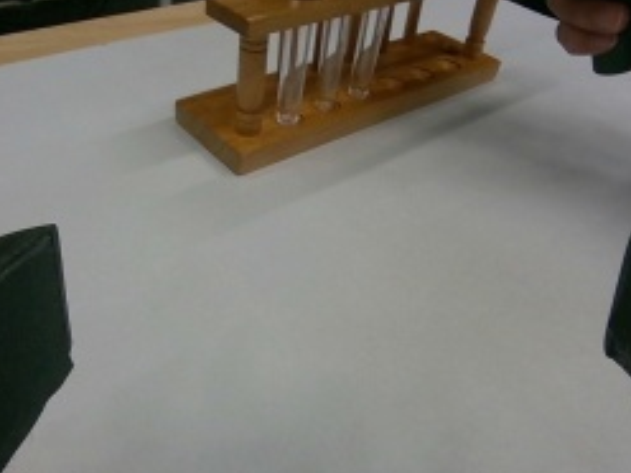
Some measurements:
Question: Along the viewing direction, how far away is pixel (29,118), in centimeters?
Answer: 31.7 centimeters

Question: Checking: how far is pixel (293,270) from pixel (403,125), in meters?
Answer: 0.155 meters

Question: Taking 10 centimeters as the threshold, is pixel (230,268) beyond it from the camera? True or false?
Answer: true

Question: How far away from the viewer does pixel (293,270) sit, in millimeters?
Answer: 250 millimeters

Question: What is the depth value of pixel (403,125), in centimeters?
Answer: 36.0 centimeters

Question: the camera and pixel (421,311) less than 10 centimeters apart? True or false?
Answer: false

